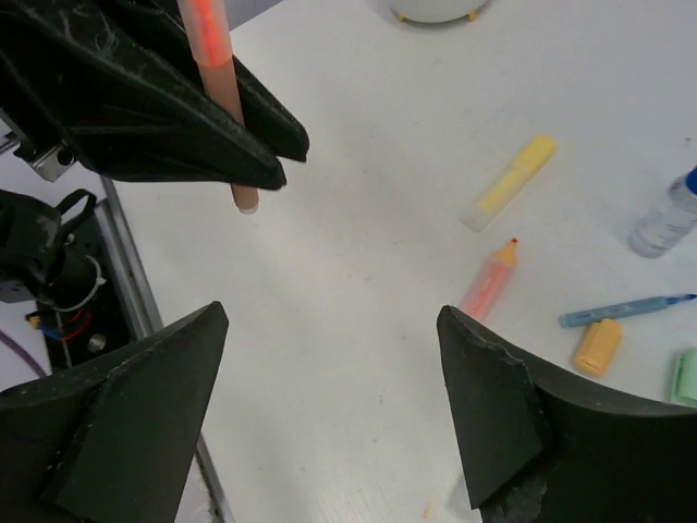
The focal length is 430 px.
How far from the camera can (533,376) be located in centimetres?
8.5

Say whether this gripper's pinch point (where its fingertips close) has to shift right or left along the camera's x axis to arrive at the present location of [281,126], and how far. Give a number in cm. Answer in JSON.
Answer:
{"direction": "left", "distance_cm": 1.8}

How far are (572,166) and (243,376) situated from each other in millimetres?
376

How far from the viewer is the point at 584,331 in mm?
351

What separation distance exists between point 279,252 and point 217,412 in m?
0.166

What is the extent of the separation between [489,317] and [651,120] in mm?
261

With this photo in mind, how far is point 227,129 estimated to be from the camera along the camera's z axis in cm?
14.2

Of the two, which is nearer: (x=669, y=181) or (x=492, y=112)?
(x=669, y=181)

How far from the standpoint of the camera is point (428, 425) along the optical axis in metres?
0.348

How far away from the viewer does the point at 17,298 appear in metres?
0.400

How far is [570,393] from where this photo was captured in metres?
0.074

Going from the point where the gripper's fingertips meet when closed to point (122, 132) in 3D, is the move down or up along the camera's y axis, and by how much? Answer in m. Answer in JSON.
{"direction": "up", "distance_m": 0.066}

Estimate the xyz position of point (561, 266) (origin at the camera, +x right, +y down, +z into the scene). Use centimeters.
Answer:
(18.9, -0.1, 37.7)

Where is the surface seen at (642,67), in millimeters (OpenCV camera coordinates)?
(307, -210, 442)

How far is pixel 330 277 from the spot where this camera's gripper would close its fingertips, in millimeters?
272

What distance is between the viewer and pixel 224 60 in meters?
0.129

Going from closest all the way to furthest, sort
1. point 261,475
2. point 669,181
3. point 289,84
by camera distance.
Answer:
point 261,475
point 669,181
point 289,84

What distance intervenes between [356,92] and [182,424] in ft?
1.571

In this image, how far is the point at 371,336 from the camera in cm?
38.9

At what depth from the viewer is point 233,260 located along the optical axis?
1.489ft

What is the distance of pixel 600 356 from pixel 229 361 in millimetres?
320

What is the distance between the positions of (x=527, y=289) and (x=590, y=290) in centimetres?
5.1

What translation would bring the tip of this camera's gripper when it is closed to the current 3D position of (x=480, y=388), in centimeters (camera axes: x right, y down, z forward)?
(3.8, 1.2, -4.8)

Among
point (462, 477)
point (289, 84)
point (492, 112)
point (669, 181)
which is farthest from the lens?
point (289, 84)

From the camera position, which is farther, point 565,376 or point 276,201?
point 276,201

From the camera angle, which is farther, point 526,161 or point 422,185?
point 422,185

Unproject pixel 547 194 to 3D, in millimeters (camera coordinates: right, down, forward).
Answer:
(190, -70, 407)
